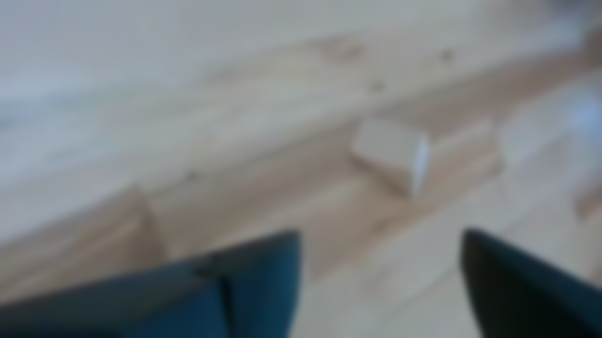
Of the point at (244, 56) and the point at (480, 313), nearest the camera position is the point at (480, 313).
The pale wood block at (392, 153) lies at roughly 24cm from the camera.
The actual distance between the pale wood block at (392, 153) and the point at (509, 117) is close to 15cm.
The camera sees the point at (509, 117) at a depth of 33cm.
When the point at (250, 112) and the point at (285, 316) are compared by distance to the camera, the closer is the point at (285, 316).
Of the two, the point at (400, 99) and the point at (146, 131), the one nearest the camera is the point at (146, 131).
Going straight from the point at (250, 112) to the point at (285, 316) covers 15cm.
